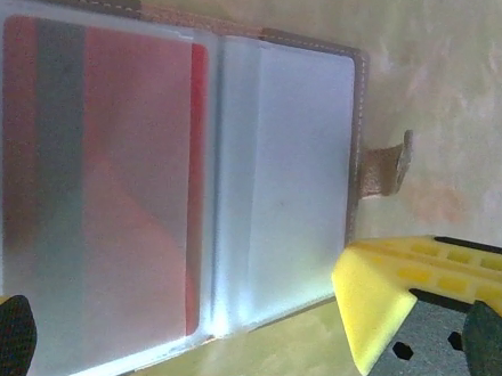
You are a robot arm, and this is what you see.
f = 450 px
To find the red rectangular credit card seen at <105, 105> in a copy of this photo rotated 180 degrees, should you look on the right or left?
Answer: Right
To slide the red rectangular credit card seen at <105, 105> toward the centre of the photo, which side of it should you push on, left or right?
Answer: Left
